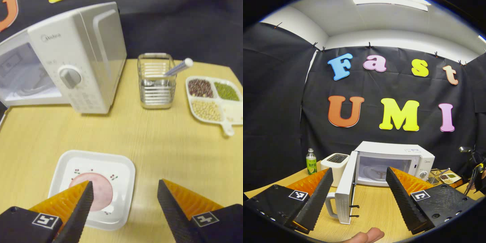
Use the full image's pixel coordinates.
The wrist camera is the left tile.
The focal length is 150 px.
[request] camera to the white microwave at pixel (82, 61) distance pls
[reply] 181 mm, roughly.
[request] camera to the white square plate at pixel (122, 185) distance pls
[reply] 219 mm, roughly.
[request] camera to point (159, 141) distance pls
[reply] 262 mm, roughly.
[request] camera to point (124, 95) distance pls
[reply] 351 mm, roughly.
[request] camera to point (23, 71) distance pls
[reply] 389 mm, roughly.
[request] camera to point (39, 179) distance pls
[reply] 242 mm, roughly.
